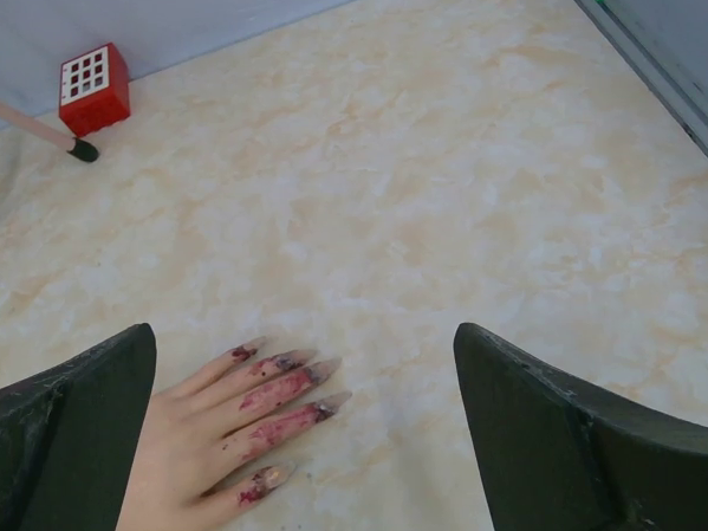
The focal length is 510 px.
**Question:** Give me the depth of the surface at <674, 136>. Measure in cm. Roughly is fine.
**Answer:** 38 centimeters

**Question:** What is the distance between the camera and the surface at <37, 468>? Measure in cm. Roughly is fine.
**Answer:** 8 centimeters

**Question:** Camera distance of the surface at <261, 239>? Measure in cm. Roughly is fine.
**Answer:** 41 centimeters

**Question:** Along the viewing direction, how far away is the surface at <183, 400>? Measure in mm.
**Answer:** 312 millimeters

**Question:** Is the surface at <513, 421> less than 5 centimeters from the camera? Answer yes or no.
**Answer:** No

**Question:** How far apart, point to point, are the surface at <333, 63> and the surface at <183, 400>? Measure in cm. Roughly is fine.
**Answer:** 35 centimeters

